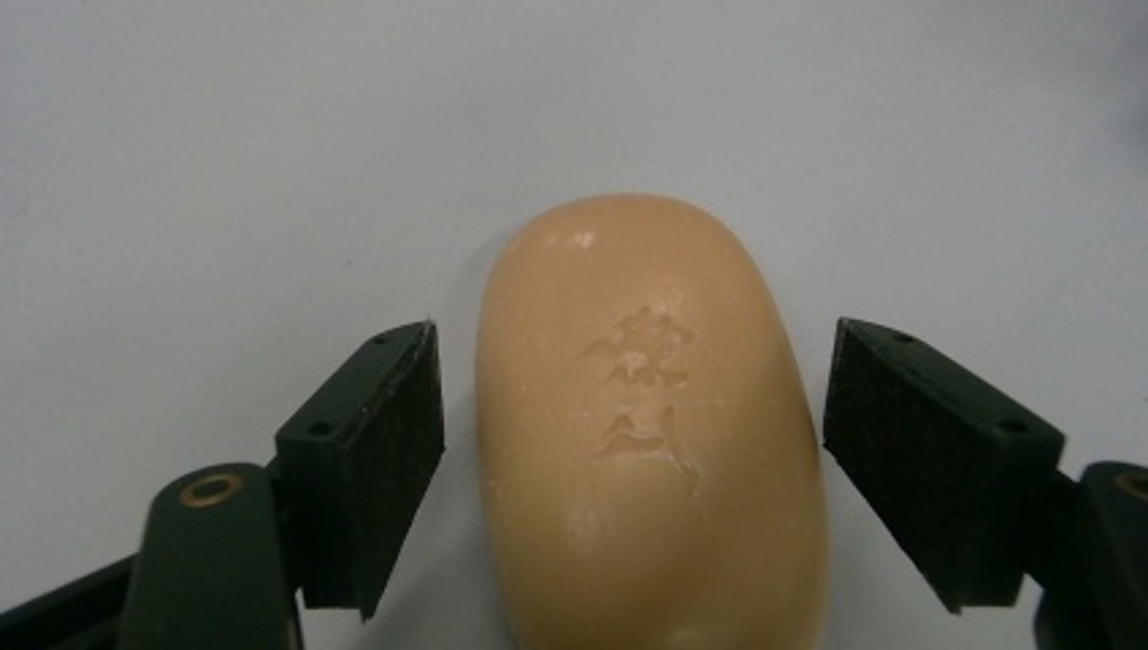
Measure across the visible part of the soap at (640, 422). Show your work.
Physical span ≈ 5.6 cm
Opposite edges: (477, 422), (810, 422)
Span in the image = 810 − 477 = 333 px
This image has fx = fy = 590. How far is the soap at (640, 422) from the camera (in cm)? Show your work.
Distance = focal length × physical span ÷ span in the image = 590 × 5.6 ÷ 333 = 9.9 cm
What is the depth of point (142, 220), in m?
0.138
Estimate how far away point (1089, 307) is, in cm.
13.2
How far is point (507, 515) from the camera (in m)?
0.095
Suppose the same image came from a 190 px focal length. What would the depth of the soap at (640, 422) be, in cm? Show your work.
Distance = focal length × physical span ÷ span in the image = 190 × 5.6 ÷ 333 = 3.2 cm
